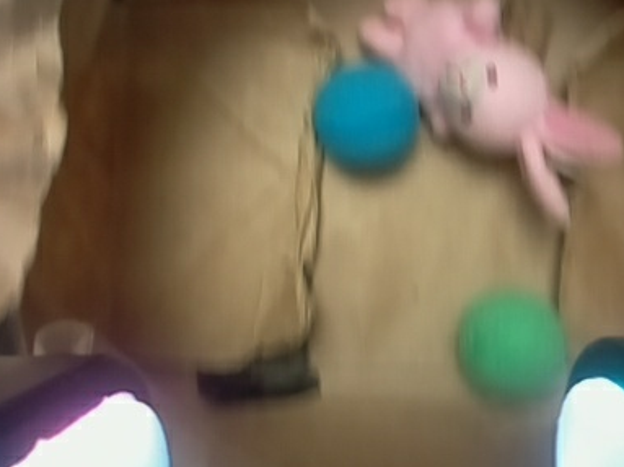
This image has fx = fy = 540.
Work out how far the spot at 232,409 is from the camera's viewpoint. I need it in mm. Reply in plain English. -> The distance between the lens and the spot at 232,409 is 225 millimeters.
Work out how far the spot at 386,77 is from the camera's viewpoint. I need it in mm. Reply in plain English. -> The distance between the lens and the spot at 386,77 is 190 millimeters.
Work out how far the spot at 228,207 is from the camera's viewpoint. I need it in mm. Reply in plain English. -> The distance between the lens and the spot at 228,207 is 225 millimeters.
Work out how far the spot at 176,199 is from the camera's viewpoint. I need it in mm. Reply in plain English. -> The distance between the lens and the spot at 176,199 is 227 millimeters.
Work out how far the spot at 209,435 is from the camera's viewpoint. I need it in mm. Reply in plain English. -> The distance between the lens and the spot at 209,435 is 226 millimeters.
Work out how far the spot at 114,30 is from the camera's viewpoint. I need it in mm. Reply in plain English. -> The distance between the lens and the spot at 114,30 is 223 millimeters.
